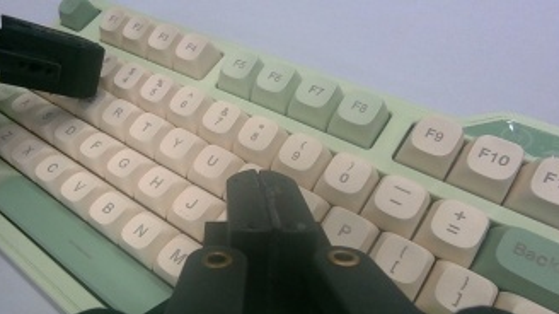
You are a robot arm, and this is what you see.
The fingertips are 5cm off the table.
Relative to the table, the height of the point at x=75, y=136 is 3cm.
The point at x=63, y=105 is 3cm above the table.
